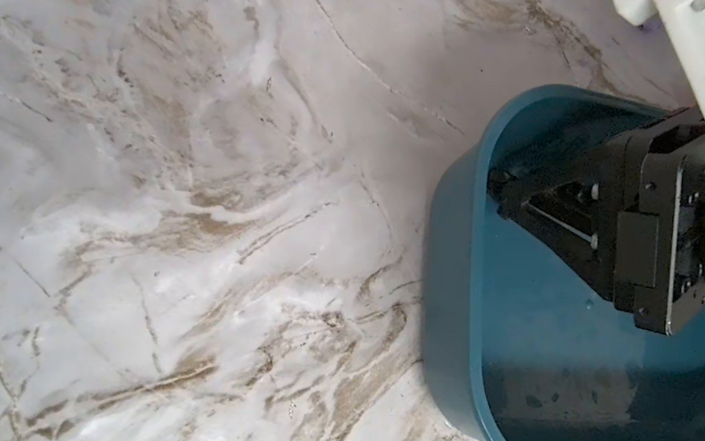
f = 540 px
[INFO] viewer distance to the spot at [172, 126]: 0.25 m
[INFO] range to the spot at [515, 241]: 0.30 m
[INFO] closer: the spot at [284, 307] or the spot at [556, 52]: the spot at [284, 307]
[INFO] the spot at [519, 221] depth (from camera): 0.28 m
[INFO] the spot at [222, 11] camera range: 0.27 m
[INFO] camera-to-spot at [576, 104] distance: 0.25 m
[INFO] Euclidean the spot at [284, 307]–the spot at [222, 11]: 0.13 m
